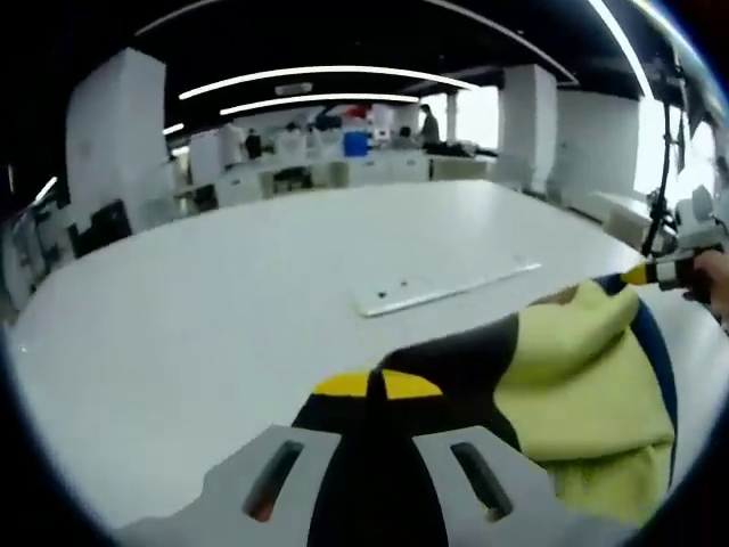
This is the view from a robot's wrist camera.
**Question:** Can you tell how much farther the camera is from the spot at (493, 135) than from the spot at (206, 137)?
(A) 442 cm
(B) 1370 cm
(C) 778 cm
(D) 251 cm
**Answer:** D

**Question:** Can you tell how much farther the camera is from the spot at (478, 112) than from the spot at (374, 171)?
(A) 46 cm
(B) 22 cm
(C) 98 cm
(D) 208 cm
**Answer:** D

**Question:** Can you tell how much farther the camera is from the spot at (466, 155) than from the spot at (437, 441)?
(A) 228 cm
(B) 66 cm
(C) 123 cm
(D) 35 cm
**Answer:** A

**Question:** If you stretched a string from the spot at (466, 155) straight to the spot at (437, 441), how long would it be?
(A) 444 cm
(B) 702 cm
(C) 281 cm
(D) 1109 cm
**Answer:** C

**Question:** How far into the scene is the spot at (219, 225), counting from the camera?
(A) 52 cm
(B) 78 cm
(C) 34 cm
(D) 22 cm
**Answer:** A

